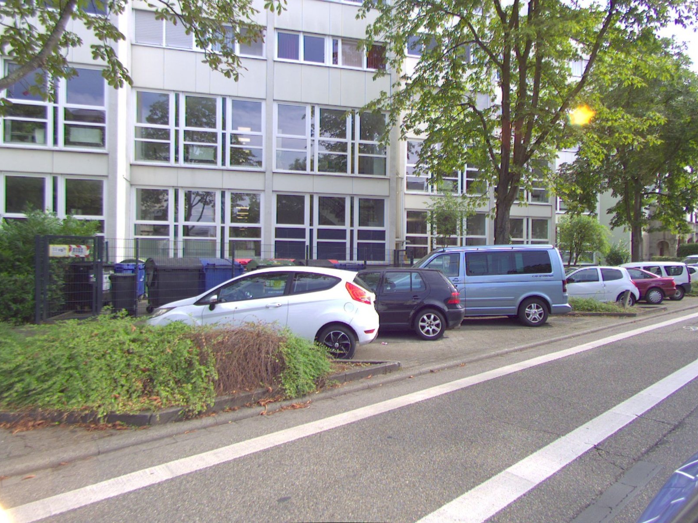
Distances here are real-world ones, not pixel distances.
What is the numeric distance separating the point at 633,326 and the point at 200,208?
18995mm

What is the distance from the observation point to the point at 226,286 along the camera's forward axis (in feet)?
26.5

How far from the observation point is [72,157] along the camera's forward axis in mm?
14649

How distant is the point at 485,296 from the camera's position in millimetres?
10698

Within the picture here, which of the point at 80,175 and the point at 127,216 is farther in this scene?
the point at 127,216

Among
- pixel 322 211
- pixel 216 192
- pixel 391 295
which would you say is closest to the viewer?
pixel 391 295

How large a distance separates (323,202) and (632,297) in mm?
14329

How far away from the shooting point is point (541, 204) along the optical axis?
1082 inches

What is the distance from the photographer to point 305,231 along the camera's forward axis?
18407mm

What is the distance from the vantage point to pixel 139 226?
668 inches

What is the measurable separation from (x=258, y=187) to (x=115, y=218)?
17.9 ft

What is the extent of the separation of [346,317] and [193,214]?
17623 mm

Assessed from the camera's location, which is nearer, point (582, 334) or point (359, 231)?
point (582, 334)

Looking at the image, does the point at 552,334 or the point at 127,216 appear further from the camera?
the point at 127,216

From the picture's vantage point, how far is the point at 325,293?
6.67 metres

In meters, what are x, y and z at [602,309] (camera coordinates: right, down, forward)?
(7.40, 1.35, 12.79)

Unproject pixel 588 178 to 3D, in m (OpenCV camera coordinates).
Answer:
(12.53, -4.15, 22.80)

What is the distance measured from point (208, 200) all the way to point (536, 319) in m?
17.1

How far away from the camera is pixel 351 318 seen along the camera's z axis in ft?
21.5

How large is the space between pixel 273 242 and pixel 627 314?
41.3ft

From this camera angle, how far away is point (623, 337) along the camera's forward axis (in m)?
8.92

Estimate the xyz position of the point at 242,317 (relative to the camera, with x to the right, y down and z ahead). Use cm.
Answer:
(-163, 82, 664)

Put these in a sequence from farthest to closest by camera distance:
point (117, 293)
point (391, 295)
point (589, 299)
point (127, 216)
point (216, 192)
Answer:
1. point (216, 192)
2. point (127, 216)
3. point (589, 299)
4. point (117, 293)
5. point (391, 295)
